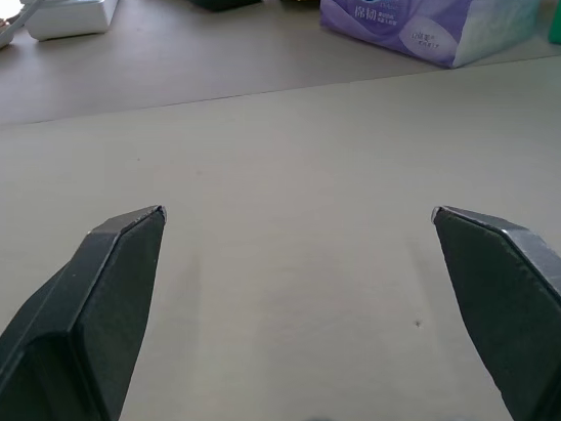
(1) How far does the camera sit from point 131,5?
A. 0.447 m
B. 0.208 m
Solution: A
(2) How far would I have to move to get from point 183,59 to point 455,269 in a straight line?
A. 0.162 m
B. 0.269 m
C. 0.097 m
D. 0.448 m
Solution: B
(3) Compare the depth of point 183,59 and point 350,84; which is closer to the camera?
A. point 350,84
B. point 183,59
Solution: A
